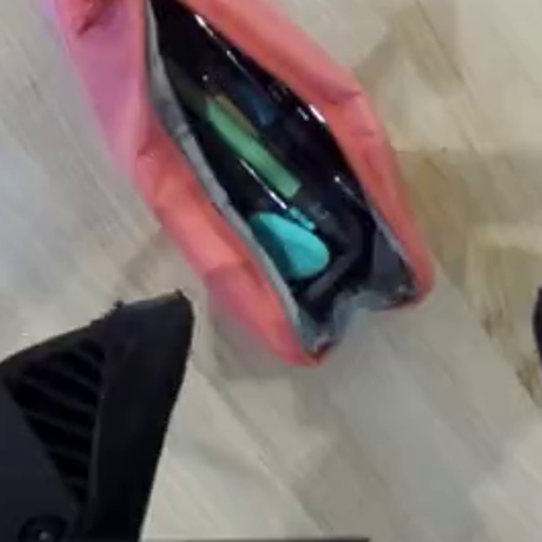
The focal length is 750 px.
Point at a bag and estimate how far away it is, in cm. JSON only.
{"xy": [115, 74], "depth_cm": 29.8}
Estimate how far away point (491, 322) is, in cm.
40.4
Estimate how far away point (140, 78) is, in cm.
28.3
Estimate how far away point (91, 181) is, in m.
0.375
